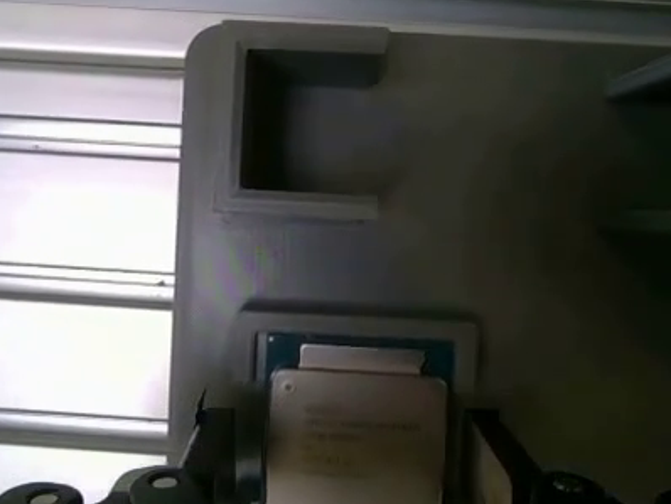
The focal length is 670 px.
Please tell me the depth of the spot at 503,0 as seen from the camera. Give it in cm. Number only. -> 17.5
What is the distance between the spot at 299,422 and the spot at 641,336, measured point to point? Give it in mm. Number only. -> 90
